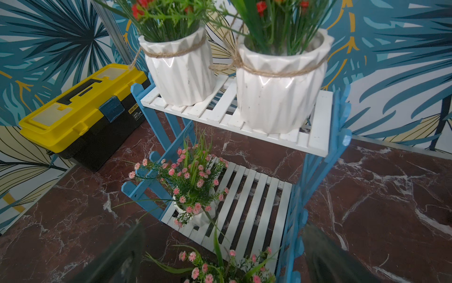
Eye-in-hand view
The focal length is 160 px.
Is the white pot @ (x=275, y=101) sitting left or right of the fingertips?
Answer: Going by the photo, right.
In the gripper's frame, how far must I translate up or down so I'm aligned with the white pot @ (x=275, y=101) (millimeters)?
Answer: The TCP, moving up or down in the gripper frame to center on the white pot @ (x=275, y=101), needs to go 51 mm up.
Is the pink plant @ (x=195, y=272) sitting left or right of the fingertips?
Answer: Going by the photo, left.
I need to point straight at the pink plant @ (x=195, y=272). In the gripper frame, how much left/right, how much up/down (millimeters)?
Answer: Move 44 mm to the left and 200 mm down.
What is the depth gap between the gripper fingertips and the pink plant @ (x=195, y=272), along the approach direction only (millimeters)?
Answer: Something like 75 mm.
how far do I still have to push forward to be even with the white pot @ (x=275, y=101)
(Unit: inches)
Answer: About 3.5 in.
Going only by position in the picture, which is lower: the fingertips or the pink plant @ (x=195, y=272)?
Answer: The pink plant @ (x=195, y=272) is lower in the picture.
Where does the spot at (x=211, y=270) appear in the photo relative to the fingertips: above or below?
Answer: The spot at (x=211, y=270) appears below the fingertips in the photo.
